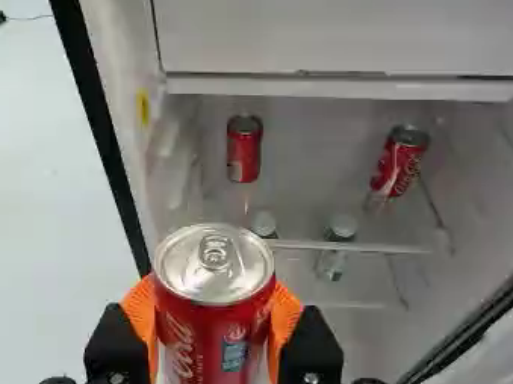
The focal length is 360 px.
Sharing only one half of the picture, left or right, which half would mostly leave out the fridge at <491, 2>?

Left

Cropping away the half of the image without the fridge at <491, 2>, which half would be kept, left or right?

Right

